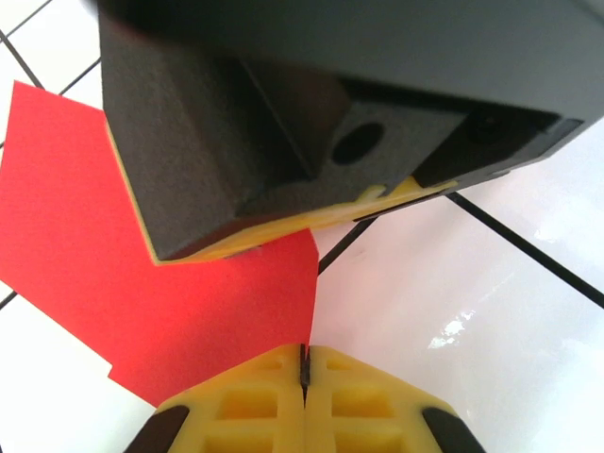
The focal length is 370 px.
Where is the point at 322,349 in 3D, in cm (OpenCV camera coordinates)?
(0.5, 2.8, 8.7)

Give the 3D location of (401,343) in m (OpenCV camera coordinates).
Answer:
(0.034, 0.039, 0.125)

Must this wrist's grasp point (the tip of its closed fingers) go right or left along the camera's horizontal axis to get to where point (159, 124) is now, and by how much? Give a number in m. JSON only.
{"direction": "left", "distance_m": 0.021}

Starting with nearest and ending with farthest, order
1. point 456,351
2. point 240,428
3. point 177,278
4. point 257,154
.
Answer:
point 257,154
point 240,428
point 456,351
point 177,278

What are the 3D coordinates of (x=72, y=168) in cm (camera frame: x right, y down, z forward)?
(-11.6, -3.1, 18.9)

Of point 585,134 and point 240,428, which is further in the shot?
point 585,134

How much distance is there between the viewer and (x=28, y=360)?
16.2cm

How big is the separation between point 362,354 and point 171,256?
8.6 cm

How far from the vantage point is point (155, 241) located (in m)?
0.06

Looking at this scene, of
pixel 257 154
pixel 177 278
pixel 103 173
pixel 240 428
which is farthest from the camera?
pixel 103 173

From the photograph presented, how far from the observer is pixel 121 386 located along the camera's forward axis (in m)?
0.15

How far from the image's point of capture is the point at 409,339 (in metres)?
0.12

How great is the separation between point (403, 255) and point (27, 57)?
286 millimetres

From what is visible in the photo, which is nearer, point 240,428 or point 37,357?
point 240,428

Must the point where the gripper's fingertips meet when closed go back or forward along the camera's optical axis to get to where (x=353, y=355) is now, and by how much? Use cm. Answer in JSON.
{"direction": "forward", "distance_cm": 3.4}

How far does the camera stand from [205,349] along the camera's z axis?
141mm

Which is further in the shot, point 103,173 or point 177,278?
point 103,173

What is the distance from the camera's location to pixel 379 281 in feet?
0.44

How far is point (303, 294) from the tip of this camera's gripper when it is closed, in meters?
0.05

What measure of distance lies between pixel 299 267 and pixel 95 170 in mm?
118

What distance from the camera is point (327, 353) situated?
8.4 centimetres

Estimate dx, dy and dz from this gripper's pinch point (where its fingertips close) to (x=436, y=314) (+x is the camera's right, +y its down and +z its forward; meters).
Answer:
(0.044, -0.005, 0.031)

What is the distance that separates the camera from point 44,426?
0.15 meters

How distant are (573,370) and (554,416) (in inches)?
0.58

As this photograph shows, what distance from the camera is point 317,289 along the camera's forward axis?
140 mm

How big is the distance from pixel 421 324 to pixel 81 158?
17.9 centimetres

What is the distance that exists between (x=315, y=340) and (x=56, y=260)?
0.428ft
